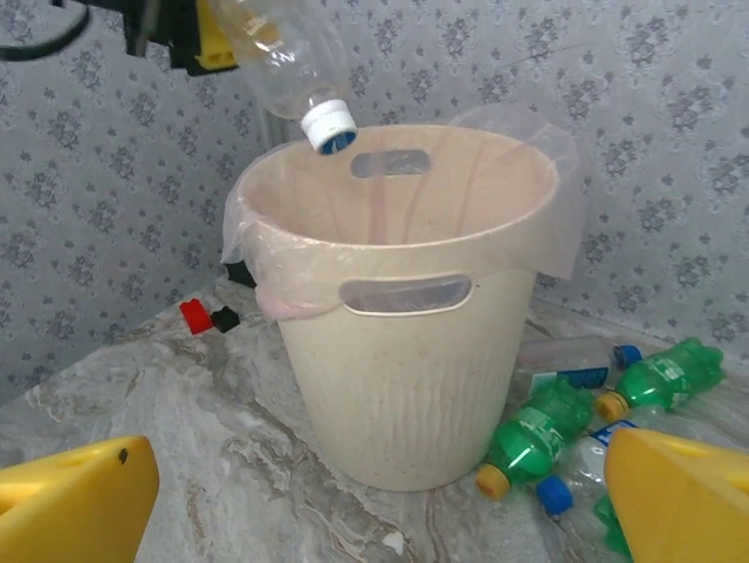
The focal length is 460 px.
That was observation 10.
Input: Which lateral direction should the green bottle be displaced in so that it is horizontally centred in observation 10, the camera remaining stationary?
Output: left
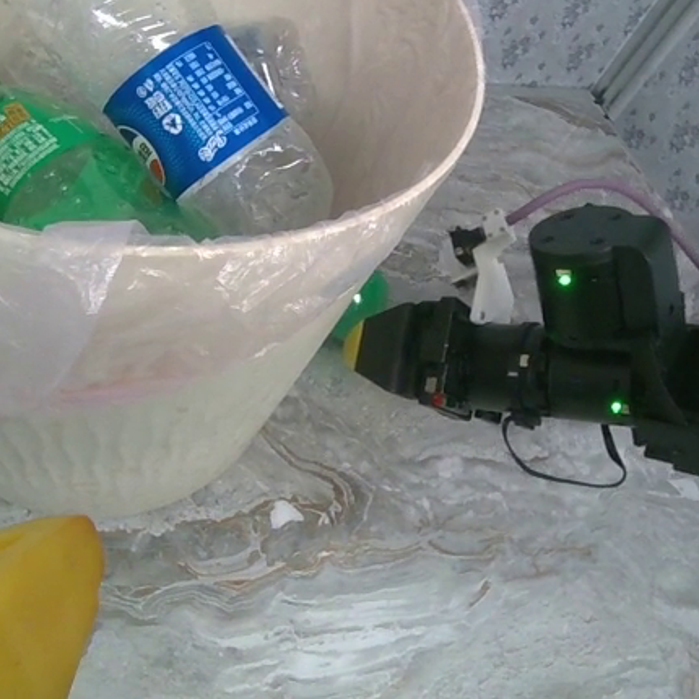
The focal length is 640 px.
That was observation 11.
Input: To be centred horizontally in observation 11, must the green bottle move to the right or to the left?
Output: right
